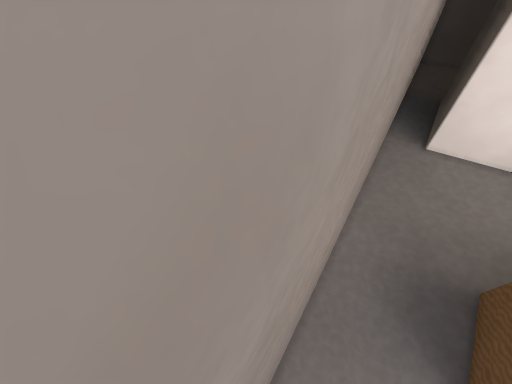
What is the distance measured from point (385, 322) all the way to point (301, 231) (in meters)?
1.302

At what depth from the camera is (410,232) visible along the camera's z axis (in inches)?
58.29

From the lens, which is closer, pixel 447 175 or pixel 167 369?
pixel 167 369

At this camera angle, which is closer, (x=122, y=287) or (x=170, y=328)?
(x=122, y=287)

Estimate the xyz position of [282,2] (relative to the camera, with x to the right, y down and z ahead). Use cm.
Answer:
(0.8, -6.0, 7.5)

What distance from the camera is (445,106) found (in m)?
1.774

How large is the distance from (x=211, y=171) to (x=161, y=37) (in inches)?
1.53

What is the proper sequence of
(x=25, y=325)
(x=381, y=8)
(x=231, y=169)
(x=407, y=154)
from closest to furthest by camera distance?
(x=25, y=325)
(x=231, y=169)
(x=381, y=8)
(x=407, y=154)

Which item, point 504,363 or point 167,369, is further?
point 504,363

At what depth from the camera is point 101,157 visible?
0.045m

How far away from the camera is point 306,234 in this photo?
30.6 centimetres

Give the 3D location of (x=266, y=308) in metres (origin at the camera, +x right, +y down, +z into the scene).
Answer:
(0.012, 0.130, 0.263)

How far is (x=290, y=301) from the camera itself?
18.30 inches

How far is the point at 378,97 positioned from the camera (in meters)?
0.411

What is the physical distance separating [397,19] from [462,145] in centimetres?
192.7

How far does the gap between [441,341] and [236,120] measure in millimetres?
1595

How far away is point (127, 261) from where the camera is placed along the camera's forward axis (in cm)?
6.1

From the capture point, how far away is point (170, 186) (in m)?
0.064

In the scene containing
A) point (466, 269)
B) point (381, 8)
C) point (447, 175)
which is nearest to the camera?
point (381, 8)

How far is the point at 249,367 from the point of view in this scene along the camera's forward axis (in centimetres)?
32.8

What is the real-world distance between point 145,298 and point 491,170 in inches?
92.42

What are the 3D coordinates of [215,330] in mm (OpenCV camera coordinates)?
(-24, 84, 142)

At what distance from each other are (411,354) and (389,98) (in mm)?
1207
